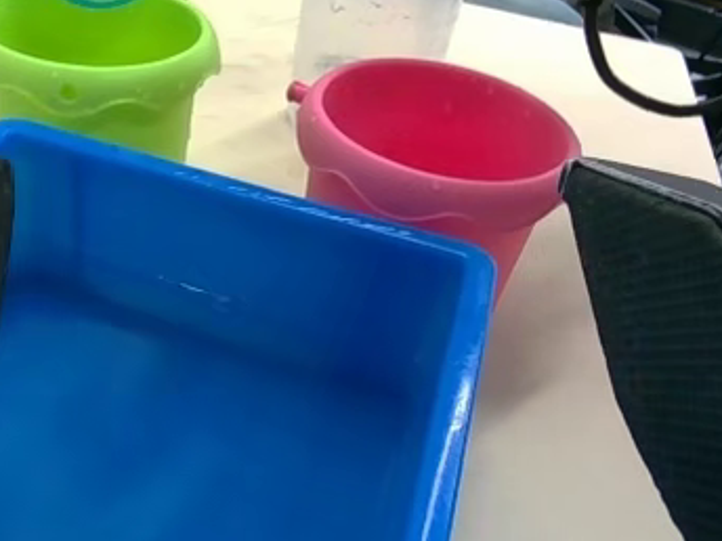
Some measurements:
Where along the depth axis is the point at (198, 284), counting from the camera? The estimated depth of the point at (198, 284) from the camera is 29.9 centimetres.
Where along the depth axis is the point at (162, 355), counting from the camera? The estimated depth of the point at (162, 355) from the camera is 29.9 centimetres.
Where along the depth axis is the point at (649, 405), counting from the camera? The estimated depth of the point at (649, 405) from the camera is 8.7 centimetres.
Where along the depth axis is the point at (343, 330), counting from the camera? The estimated depth of the point at (343, 330) from the camera is 29.4 centimetres.
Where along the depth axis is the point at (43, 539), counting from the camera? The estimated depth of the point at (43, 539) from the camera is 23.1 centimetres.
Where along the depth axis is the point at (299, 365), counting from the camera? The estimated depth of the point at (299, 365) from the camera is 30.4 centimetres.
